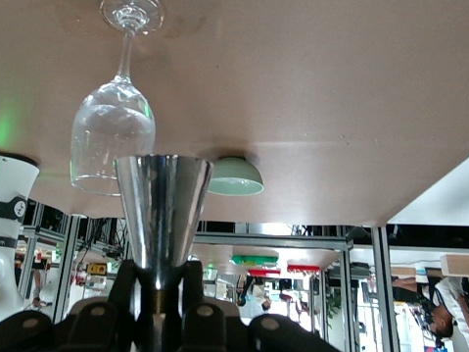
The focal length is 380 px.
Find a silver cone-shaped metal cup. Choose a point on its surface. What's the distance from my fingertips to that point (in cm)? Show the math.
Where the fingertips would meet: pixel (160, 296), depth ≈ 16.4 cm
Silver cone-shaped metal cup: pixel (163, 187), depth ≈ 14.0 cm
Forward = object depth − fingertip depth = 14.0 − 16.4 = -2.4 cm
Right of the fingertips ≈ 0.2 cm
Down from the fingertips ≈ -5.0 cm
Total distance = √(forward² + right² + down²) = √((-2.4)² + 0.2² + (-5.0)²) = 5.5 cm
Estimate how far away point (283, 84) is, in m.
0.521
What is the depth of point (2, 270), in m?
0.851
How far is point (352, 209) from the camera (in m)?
1.159
